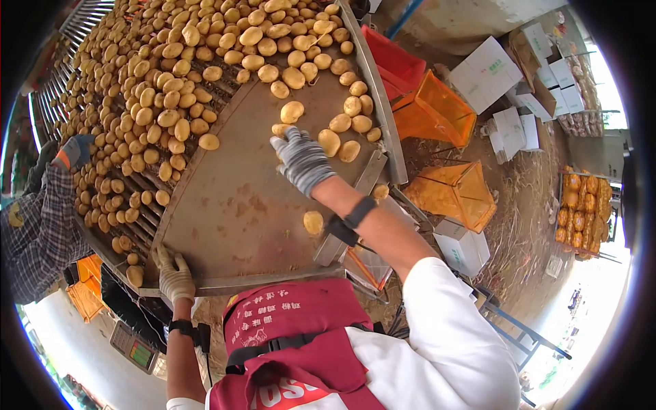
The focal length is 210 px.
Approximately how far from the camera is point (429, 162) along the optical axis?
4.025 ft

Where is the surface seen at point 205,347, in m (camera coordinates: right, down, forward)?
(-0.230, 0.292, 0.302)

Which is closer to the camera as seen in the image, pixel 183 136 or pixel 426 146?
pixel 183 136

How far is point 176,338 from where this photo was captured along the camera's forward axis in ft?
0.817

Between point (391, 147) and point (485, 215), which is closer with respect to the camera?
point (391, 147)

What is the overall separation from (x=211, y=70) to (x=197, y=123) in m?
0.131

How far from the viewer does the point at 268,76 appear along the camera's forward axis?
1.270 ft

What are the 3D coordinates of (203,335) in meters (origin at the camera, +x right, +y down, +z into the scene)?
(-0.239, 0.275, 0.321)

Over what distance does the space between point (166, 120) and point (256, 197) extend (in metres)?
0.274

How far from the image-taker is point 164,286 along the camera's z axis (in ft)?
1.163

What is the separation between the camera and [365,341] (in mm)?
209

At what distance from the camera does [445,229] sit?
115.7cm

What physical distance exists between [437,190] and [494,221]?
3.102 feet

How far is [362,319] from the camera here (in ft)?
1.101

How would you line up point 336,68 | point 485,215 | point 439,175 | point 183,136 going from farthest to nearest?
point 439,175, point 485,215, point 336,68, point 183,136

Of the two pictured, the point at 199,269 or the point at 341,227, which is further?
the point at 199,269

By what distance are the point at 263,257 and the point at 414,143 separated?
45.48 inches

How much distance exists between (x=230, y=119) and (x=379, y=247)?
1.325ft

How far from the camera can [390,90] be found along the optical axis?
26.13 inches

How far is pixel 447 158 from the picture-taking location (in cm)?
125.8

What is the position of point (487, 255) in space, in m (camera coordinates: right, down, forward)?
(1.160, 0.361, 1.063)

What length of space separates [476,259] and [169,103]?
1.665 metres

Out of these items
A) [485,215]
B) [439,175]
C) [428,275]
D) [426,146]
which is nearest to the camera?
[428,275]
